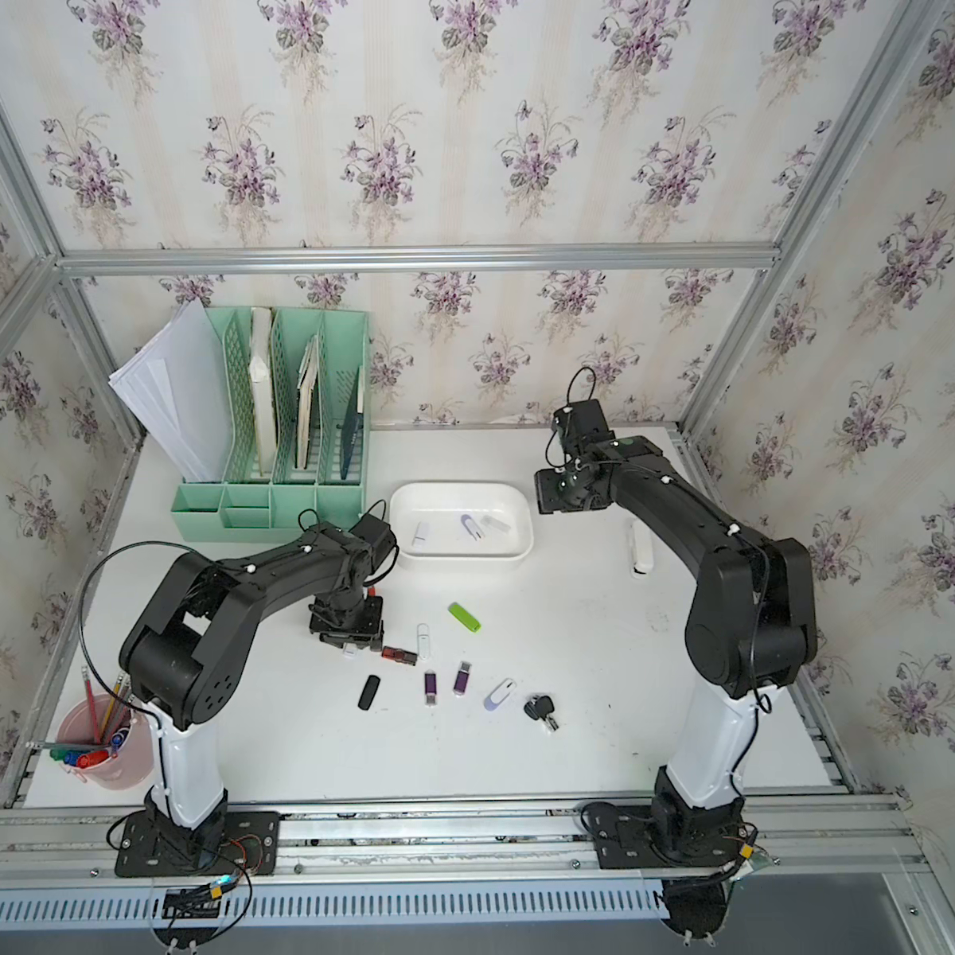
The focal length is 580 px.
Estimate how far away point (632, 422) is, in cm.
128.5
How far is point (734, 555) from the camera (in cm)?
51.9
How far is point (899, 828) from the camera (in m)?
0.77
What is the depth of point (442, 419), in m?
1.27
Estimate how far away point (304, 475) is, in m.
1.15
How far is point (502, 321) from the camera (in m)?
1.10
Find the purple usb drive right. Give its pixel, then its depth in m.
(461, 688), 0.880 m
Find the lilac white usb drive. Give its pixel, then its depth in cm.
(495, 698), 86.7 cm
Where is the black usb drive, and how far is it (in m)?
(369, 691), 0.874 m
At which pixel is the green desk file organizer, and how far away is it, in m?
(295, 395), 1.014 m
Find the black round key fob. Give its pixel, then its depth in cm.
(539, 707), 83.2 cm
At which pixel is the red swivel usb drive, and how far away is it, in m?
(398, 656), 0.907 m
